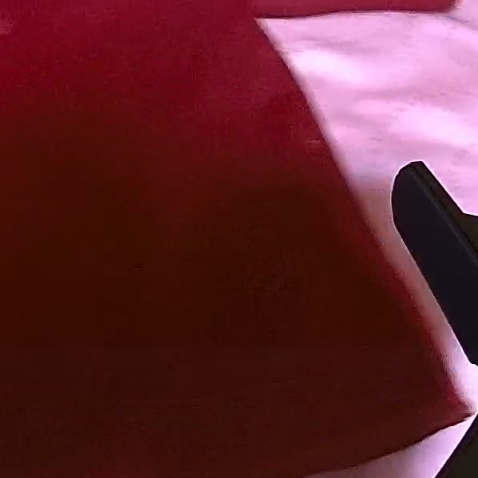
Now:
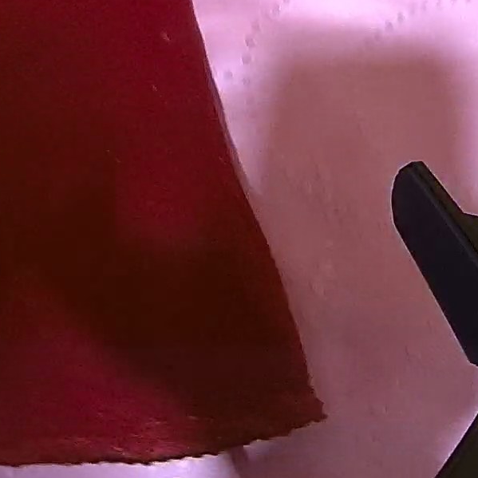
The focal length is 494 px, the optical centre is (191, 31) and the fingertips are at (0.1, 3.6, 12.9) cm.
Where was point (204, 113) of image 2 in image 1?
[326, 208]
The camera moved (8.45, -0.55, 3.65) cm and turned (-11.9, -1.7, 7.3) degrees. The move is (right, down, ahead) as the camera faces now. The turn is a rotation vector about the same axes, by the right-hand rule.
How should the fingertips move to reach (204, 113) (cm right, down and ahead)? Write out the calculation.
Same point in image 1: (326, 208)
Lens distortion: too large to triangulate
Estimated depth ≈ 19.1 cm
Right of the camera = (x − centre x) × depth / focal length = (204 − 191) × 19.1 / 494 = 0.5 cm
Down from the camera = (y − centre y) × depth / focal length = (113 − 31) × 19.1 / 494 = 3.2 cm
Offset = (right, down, depth) − fingertips = (0.5, 3.2, 19.1) − (0.1, 3.6, 12.9) = (0.4, -0.4, 6.2) cm
Is that point where the fingertips would close? no
